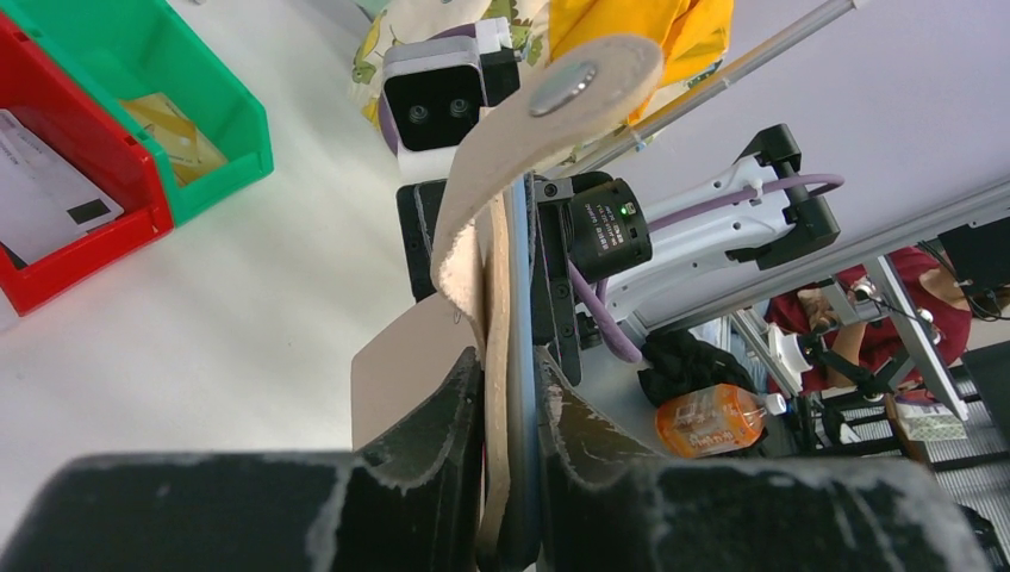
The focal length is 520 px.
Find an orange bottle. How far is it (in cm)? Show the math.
Pixel: (710, 422)
Edges: (659, 435), (785, 401)
Span in pixels = √((785 - 659)² + (435 - 401)²) = 131 px
Actual span ≈ 20.5 cm
Distance from the camera = focal length · actual span / span in pixels = 520 · 20.5 / 131 = 81.4 cm
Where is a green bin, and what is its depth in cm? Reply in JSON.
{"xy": [124, 47], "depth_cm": 46.3}
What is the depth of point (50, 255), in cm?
34.1
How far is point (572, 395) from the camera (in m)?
0.10
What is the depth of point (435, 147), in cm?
23.9
